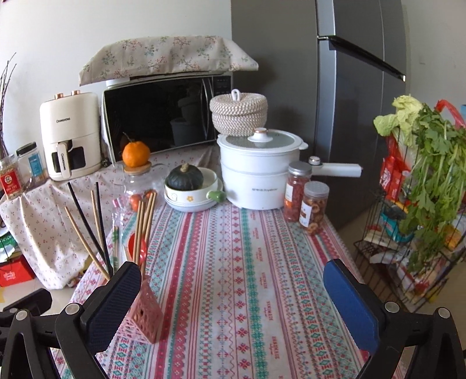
### If the camera pans left, will the orange located at column 136, row 153 drift toward the middle of the frame? Format: JSON
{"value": "yes"}

### If one were laid flat on top of the other, which could end up completely hidden from above, the basket located at column 238, row 113 or the orange located at column 136, row 153? Format: JSON
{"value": "the orange"}

